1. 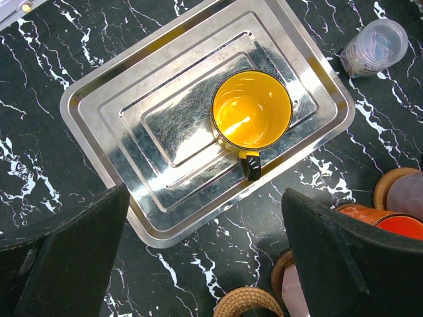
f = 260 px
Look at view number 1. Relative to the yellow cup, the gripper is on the left.
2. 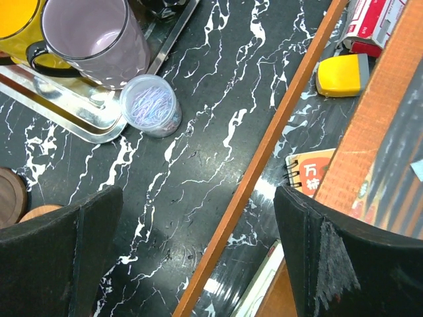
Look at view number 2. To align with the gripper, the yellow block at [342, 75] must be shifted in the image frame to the left.
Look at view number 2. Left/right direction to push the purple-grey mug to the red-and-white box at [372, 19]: right.
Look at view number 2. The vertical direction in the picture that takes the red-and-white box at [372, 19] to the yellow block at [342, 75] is down.
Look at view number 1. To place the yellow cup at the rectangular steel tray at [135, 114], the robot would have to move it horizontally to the left in the image.
